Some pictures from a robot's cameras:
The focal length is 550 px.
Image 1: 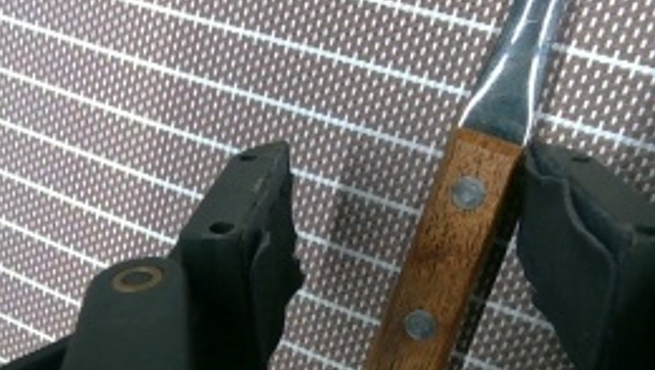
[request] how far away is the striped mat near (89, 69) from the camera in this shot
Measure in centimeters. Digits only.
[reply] 13.9
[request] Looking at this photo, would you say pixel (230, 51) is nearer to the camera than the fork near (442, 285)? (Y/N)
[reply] N
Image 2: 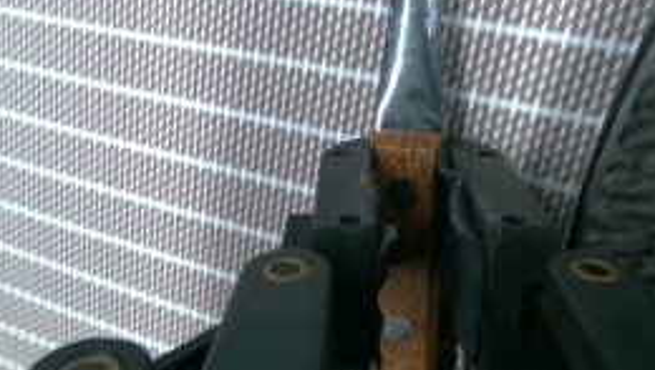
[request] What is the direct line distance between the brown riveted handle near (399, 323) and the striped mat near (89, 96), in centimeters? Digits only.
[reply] 9.4
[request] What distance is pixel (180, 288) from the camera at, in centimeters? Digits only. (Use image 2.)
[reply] 14.0
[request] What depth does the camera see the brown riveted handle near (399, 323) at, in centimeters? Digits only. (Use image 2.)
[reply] 9.8
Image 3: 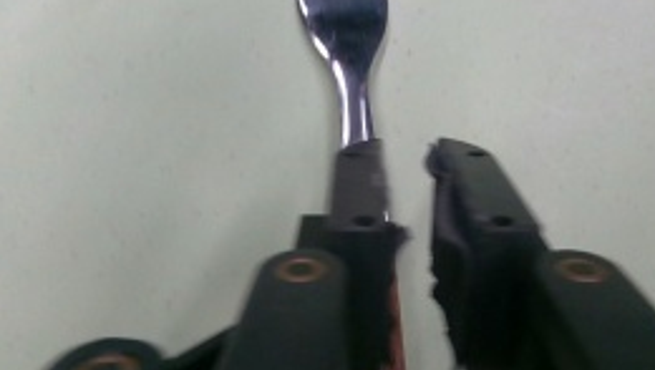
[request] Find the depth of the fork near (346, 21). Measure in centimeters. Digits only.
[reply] 14.9
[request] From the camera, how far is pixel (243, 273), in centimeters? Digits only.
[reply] 13.8
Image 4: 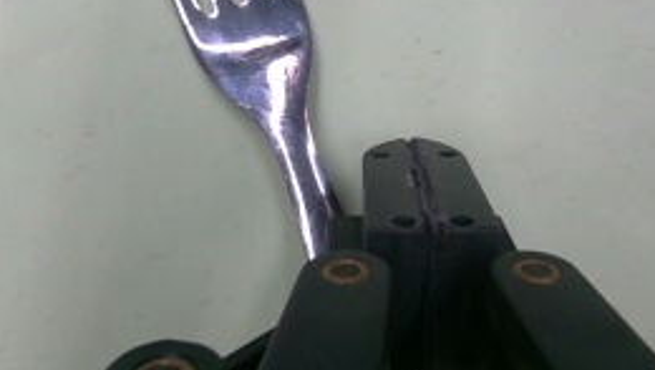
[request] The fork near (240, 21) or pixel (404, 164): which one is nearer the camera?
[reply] pixel (404, 164)
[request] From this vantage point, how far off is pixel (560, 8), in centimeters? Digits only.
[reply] 11.7
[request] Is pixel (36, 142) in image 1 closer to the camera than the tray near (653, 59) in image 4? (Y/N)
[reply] N
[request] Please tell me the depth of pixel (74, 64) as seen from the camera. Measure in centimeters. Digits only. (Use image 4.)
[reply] 11.5
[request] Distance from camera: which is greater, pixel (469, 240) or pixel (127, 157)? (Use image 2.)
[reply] pixel (127, 157)
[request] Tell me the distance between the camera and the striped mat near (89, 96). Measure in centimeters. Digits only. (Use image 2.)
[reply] 13.9
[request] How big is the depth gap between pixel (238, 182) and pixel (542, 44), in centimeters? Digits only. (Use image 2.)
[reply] 3.2
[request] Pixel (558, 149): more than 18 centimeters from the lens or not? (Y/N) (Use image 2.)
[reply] N
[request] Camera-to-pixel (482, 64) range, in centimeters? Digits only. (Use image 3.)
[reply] 15.0
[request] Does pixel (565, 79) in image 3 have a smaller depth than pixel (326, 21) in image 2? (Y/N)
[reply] N
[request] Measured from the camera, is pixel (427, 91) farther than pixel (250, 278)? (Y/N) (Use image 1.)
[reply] Y
